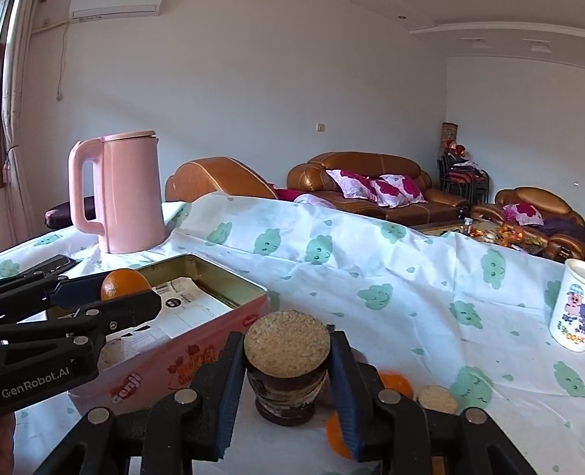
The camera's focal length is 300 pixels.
| far object point (111, 155) vs the tin at (204, 351) | point (111, 155) |
| distance from camera to point (426, 208) | 2.8 meters |
| point (228, 142) vs point (436, 137) closest | point (228, 142) |
